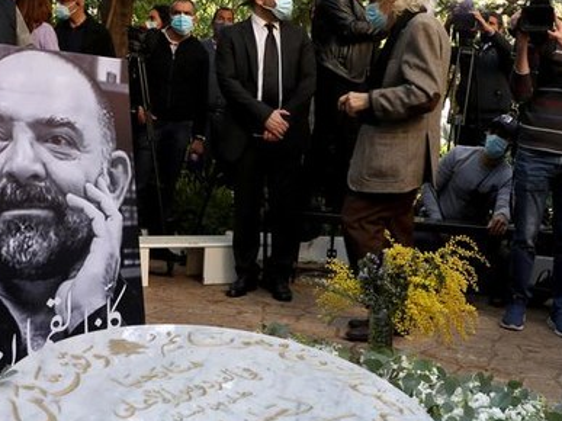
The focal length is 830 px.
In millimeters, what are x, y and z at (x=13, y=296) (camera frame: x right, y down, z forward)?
(-1000, 323, 3062)

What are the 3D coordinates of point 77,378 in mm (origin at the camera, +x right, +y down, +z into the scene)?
(-603, 497, 2421)

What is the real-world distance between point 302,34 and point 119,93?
7.13 ft

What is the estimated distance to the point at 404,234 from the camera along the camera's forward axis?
4.70m

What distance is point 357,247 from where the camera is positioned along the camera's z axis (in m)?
4.59

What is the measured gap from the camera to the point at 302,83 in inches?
209

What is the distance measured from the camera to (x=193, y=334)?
2818 millimetres

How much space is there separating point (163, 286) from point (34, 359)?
10.5 ft

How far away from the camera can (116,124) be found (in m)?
3.43

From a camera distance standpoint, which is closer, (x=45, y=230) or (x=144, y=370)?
(x=144, y=370)

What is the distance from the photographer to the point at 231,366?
260 cm

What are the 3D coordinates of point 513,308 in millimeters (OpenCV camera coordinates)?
(1437, 609, 5158)

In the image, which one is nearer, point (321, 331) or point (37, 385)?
point (37, 385)

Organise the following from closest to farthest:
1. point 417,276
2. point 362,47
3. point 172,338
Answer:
point 172,338
point 417,276
point 362,47

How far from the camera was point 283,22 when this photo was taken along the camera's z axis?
534cm

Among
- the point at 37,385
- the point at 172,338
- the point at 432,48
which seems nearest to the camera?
the point at 37,385

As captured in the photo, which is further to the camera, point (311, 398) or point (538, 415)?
point (538, 415)

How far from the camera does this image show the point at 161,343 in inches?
107

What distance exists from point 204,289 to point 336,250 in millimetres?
1449

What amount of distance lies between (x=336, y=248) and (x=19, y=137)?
394 centimetres

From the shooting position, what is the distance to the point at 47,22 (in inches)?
228

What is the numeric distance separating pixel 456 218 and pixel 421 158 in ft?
5.21

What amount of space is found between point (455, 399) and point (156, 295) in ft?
9.18
